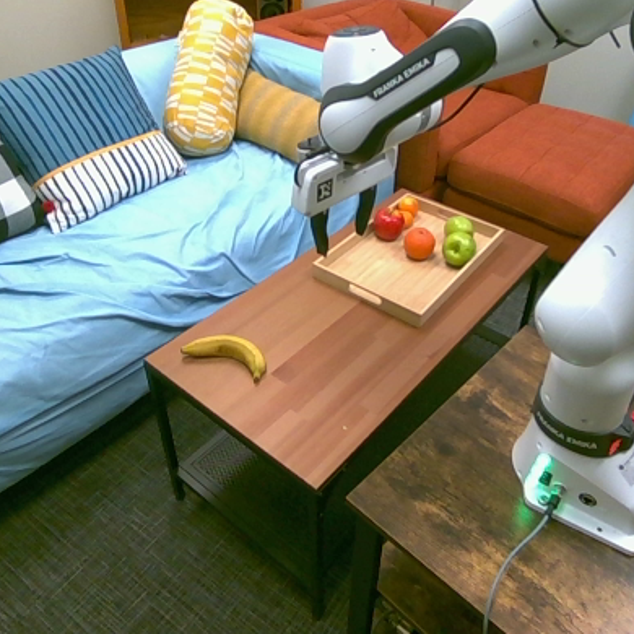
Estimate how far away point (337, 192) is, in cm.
96.1
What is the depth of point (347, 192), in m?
0.978
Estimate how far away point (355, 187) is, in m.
0.988
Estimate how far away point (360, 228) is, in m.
1.075
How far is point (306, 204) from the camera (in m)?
0.923
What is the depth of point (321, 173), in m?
0.915
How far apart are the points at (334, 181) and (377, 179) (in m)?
0.102
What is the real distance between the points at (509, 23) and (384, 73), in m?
0.146
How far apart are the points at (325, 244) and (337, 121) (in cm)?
28.4
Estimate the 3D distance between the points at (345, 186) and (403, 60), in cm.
29.6
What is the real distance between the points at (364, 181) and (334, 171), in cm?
8.1
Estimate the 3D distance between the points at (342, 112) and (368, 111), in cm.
3.5
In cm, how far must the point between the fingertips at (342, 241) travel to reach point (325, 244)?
5.5
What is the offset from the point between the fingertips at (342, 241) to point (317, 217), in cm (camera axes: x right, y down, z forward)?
-3.9, -3.7, -8.2
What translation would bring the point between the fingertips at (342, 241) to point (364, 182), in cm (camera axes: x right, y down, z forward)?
3.4, -9.1, -5.8
